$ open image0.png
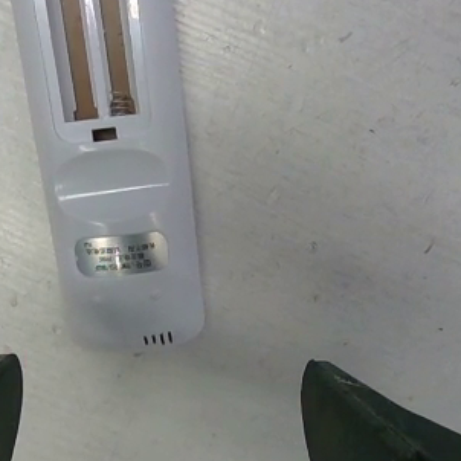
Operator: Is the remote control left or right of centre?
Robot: left
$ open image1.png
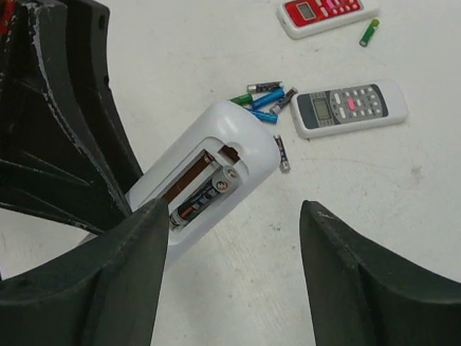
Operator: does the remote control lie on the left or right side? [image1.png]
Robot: right
